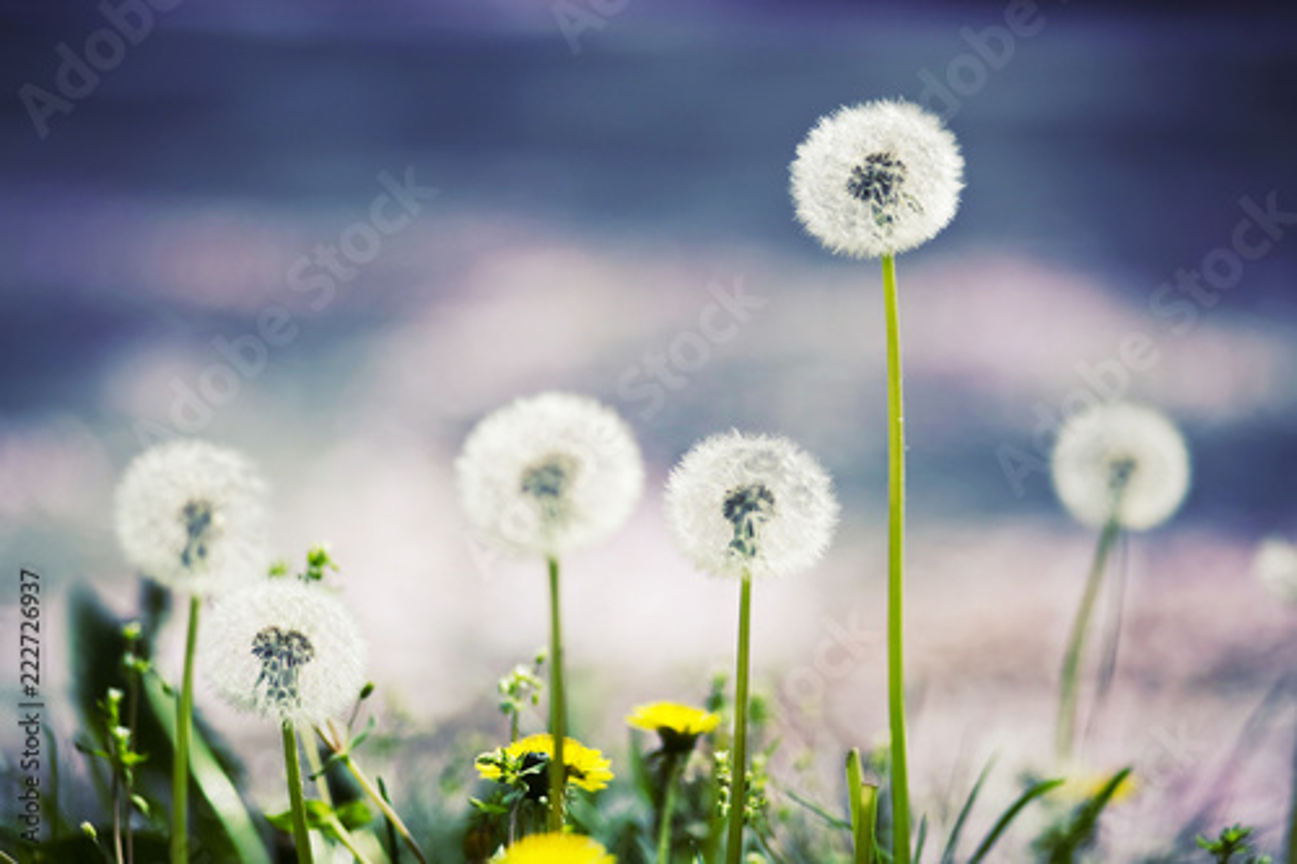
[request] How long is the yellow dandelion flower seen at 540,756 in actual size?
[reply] 3.6 cm.
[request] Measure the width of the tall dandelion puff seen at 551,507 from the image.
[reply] 4.1 cm.
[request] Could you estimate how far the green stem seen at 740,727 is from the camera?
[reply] 46.6 cm.
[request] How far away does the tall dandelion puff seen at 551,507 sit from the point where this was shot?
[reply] 44.9 cm.
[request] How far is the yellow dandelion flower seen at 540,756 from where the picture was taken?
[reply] 49.5 cm.
